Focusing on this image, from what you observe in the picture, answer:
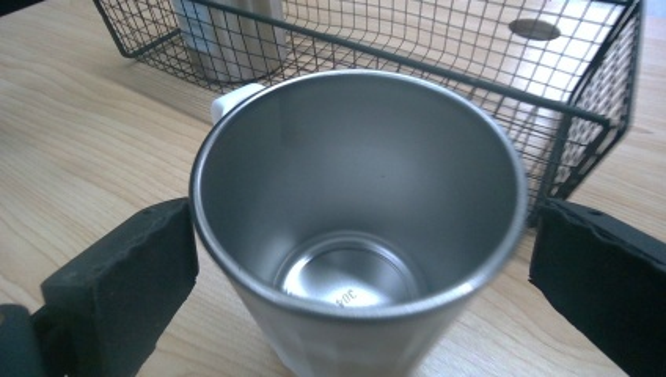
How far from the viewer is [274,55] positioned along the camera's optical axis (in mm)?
298

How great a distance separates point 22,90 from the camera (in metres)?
0.303

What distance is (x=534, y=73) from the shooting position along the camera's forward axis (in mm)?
299

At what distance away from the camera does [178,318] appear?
0.167 m

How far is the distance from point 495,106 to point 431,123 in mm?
200

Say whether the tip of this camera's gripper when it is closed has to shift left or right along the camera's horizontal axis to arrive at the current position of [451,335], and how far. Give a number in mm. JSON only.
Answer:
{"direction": "right", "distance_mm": 47}

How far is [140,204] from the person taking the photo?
0.213 metres

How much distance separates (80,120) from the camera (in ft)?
0.892

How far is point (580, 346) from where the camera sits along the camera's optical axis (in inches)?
6.07

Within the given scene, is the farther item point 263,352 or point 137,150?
point 137,150

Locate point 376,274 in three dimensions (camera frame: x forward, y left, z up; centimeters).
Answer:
(13.6, -1.8, -3.4)

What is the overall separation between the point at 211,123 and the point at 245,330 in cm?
16.5

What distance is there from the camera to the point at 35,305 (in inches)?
6.82

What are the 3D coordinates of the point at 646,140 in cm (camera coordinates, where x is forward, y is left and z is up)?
(23.9, -22.2, 3.4)

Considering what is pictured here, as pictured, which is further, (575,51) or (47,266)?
(575,51)

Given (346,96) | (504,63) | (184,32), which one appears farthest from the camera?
(504,63)

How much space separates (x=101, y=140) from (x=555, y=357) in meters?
0.313

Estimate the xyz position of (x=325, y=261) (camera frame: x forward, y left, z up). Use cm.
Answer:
(14.1, 0.2, -3.0)

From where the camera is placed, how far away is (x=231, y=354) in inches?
6.13

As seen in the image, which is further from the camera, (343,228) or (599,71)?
(599,71)

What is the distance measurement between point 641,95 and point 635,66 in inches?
6.57

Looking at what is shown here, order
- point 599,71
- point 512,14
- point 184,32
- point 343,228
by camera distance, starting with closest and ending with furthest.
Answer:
point 343,228
point 599,71
point 184,32
point 512,14

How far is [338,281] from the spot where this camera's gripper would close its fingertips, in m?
0.036

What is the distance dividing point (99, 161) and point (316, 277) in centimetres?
19.8

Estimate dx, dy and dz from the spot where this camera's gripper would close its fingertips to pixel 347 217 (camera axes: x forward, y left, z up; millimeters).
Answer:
(27, 2, -3)

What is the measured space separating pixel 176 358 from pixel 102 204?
0.116 m

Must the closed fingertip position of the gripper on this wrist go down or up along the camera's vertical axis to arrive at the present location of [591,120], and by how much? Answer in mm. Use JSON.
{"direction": "up", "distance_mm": 36}
